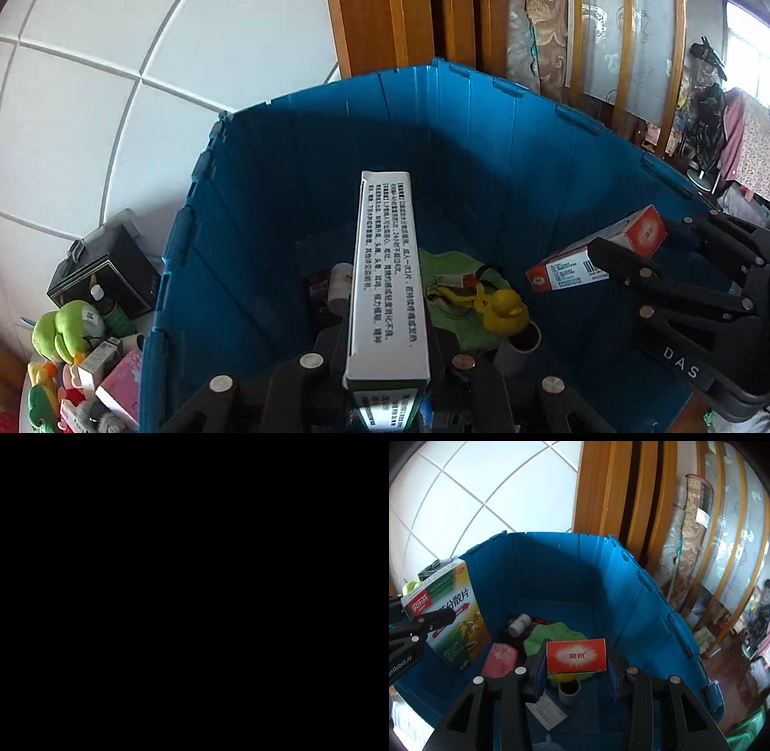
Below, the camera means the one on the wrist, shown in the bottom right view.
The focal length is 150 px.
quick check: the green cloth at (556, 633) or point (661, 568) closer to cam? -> The green cloth at (556, 633), it seems.
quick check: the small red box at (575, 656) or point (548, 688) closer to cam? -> The small red box at (575, 656), it seems.
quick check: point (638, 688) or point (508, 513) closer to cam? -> Point (638, 688), it seems.
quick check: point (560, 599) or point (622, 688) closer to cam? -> Point (622, 688), it seems.
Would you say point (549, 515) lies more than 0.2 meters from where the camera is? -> yes
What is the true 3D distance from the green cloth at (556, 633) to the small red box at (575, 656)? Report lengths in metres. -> Somewhere around 0.304 meters.
